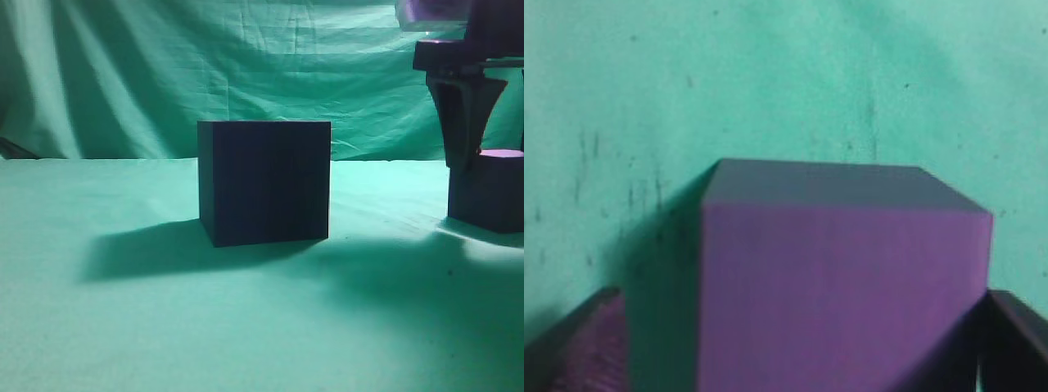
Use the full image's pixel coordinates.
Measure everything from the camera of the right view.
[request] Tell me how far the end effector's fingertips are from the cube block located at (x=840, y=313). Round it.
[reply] The fingertips are 1 cm from the cube block located at (x=840, y=313).
